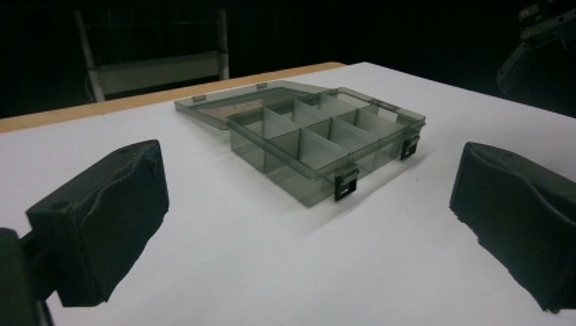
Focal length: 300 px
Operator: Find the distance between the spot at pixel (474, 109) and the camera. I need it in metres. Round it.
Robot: It's 0.52m away.
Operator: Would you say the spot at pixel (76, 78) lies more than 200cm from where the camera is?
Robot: no
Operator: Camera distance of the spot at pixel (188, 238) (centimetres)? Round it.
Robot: Its depth is about 22cm.
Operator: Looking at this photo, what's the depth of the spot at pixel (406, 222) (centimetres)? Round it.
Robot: Close to 25cm.
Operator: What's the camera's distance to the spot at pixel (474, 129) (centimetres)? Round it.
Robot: Estimated at 44cm.
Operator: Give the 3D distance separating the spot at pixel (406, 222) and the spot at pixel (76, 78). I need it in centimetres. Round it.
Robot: I get 164cm.
